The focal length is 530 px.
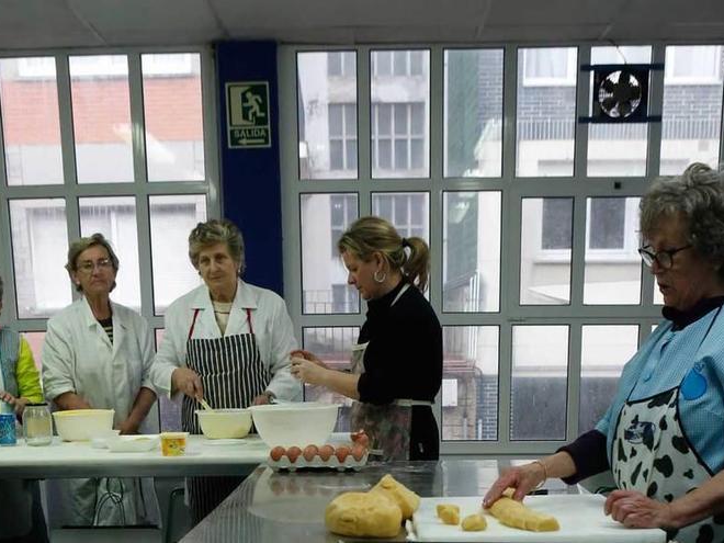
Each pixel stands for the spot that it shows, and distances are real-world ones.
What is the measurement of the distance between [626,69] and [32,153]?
3.60 meters

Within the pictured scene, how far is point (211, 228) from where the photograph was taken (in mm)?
1999

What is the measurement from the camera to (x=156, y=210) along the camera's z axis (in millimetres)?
3269

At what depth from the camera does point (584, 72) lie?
315 cm

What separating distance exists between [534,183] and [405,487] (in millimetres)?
2429

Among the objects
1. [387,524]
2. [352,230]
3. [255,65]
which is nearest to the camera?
[387,524]

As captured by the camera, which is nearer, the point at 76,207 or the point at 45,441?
the point at 45,441

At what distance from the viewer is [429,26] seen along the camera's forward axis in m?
2.83

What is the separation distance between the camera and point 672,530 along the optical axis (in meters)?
0.98

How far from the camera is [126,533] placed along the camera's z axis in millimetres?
1875

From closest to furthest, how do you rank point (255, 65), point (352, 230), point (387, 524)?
point (387, 524)
point (352, 230)
point (255, 65)

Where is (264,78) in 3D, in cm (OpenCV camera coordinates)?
(-55, -109, 298)

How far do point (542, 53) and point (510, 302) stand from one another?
4.93 ft

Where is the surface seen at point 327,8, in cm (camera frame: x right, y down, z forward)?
(-17, -131, 263)

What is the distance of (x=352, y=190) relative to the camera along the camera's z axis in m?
3.24

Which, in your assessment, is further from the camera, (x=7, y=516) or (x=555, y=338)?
(x=555, y=338)

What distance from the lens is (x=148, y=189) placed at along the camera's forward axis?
3.20 meters

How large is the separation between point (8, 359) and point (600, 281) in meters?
3.18

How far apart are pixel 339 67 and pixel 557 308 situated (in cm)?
199

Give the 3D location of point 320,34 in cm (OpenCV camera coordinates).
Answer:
(-23, -131, 292)

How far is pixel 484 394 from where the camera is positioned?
11.1 ft

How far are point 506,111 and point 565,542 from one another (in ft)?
8.88

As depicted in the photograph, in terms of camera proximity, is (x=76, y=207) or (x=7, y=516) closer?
(x=7, y=516)
